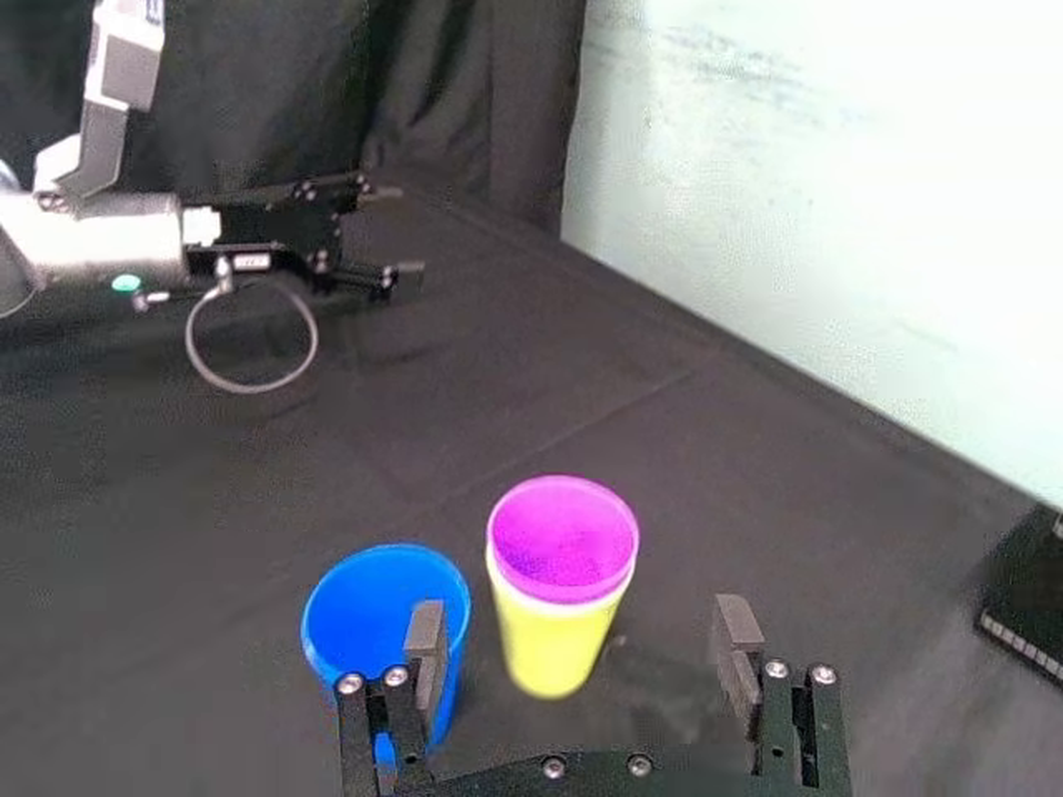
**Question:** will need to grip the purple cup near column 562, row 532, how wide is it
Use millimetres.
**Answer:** 63 millimetres

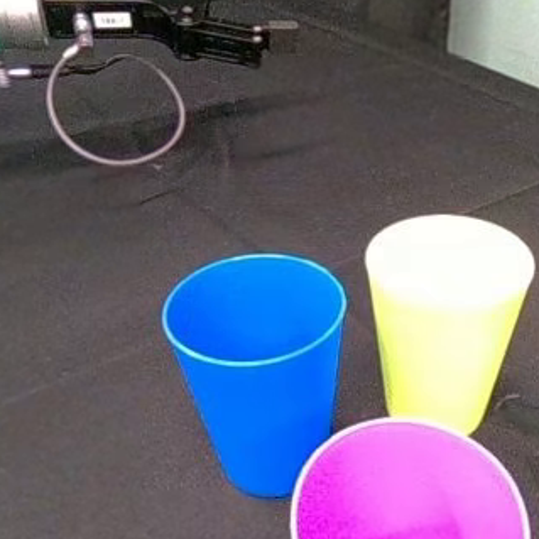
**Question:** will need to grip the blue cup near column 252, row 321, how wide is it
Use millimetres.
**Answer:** 54 millimetres

